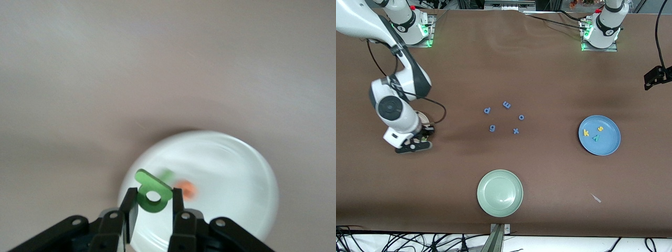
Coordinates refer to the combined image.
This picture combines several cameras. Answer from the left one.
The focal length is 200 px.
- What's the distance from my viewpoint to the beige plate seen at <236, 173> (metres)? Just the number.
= 0.27
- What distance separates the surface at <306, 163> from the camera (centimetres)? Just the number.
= 29
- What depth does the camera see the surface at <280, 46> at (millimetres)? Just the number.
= 251
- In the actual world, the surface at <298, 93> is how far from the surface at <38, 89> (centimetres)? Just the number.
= 32
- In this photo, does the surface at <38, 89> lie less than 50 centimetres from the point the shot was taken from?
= Yep
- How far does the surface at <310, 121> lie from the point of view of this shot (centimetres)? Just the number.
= 28
